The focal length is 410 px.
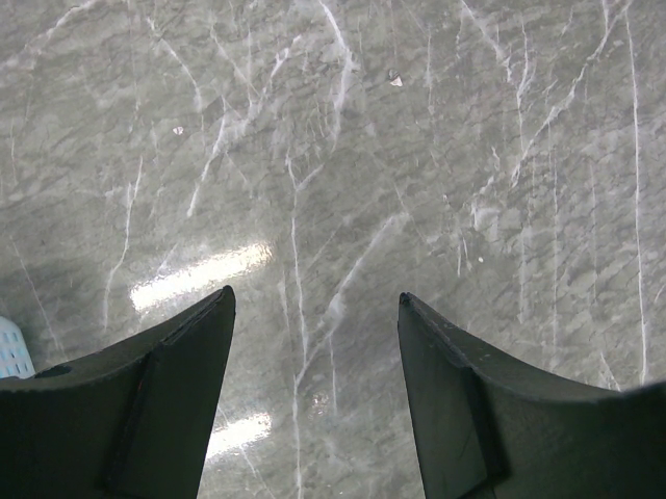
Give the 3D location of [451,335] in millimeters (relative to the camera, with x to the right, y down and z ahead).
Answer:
(30, 21, 101)

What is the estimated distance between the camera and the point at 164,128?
1.014ft

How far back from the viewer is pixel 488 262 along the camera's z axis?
32.5 centimetres

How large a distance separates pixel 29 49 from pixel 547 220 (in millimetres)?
426

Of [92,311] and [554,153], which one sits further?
[554,153]

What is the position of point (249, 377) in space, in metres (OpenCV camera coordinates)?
(-0.061, 0.093, 0.301)

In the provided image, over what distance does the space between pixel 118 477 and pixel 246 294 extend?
234 mm

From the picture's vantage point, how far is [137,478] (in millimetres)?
79

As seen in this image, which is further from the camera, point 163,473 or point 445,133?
point 445,133

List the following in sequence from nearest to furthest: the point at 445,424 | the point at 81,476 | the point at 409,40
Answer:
the point at 81,476, the point at 445,424, the point at 409,40

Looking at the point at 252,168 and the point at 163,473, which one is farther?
the point at 252,168

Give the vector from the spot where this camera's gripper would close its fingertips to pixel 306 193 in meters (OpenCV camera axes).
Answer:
(-0.013, -0.063, 0.166)

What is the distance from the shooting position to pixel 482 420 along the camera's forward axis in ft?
0.224

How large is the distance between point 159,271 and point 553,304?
0.309m

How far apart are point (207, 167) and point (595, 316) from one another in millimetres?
333

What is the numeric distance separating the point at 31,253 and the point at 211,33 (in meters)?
0.214

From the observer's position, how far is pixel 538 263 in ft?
1.079

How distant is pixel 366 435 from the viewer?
0.306 meters

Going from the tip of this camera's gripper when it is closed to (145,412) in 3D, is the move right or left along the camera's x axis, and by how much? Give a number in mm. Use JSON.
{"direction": "left", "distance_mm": 31}

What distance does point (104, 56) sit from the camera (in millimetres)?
309

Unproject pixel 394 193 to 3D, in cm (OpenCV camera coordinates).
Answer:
(5.0, -4.6, 32.2)

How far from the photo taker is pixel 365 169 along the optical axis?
321 millimetres

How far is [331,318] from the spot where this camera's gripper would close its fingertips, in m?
0.164

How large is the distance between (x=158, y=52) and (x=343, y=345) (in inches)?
10.54

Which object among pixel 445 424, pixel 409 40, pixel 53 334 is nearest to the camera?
pixel 445 424

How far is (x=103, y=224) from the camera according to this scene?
11.80 inches

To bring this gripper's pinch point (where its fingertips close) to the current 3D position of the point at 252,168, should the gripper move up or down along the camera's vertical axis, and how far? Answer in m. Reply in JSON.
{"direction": "up", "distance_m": 0.082}
